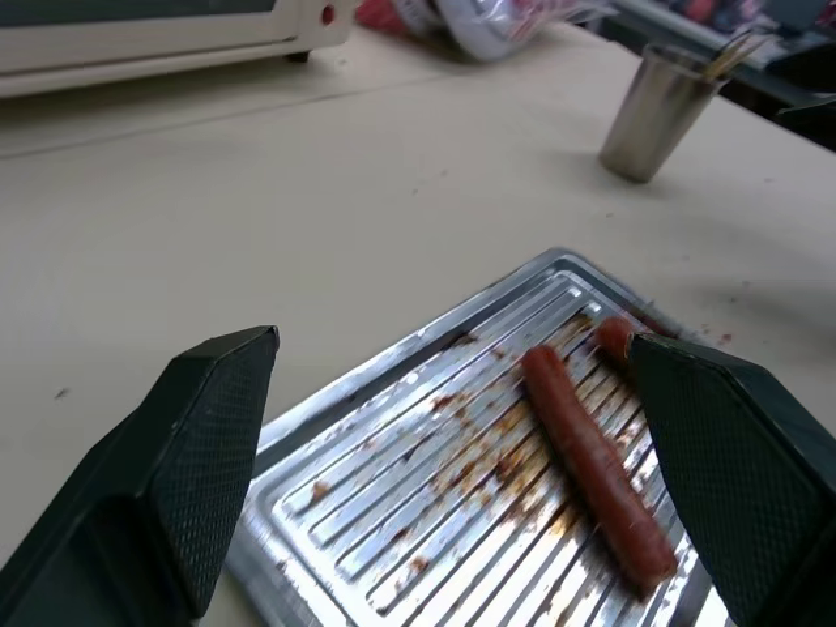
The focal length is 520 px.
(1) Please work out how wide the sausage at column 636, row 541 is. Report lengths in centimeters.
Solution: About 1.8 cm.
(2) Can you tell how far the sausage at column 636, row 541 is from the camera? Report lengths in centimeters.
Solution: About 15.9 cm.
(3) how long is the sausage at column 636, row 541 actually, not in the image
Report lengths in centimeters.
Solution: About 9.0 cm.
